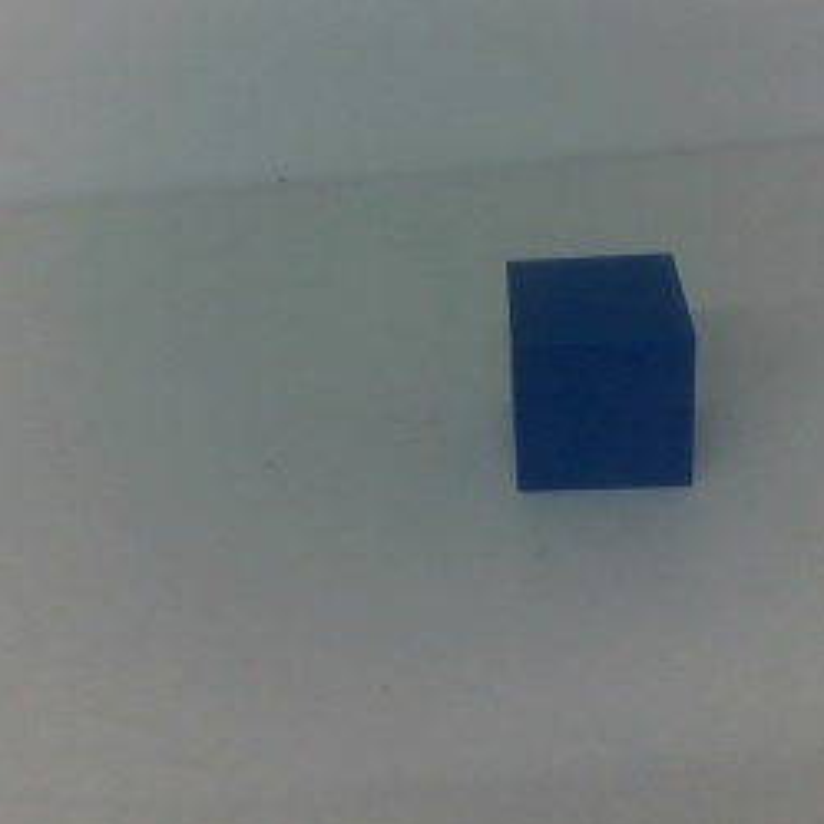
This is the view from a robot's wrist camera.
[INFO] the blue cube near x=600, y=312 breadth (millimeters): 48
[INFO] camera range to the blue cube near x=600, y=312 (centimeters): 41
